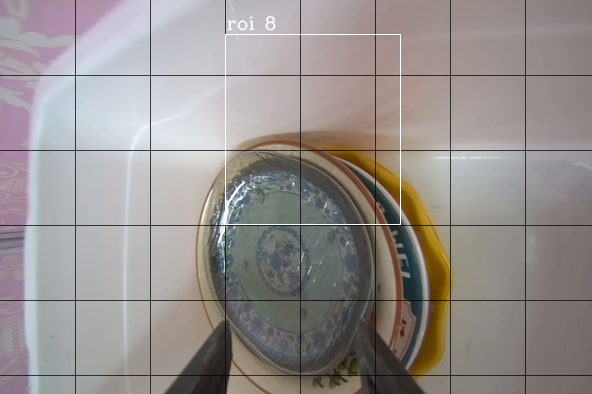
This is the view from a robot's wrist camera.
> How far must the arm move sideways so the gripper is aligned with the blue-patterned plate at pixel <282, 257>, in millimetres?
8 mm left
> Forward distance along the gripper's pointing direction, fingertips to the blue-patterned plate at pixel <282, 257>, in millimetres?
93 mm
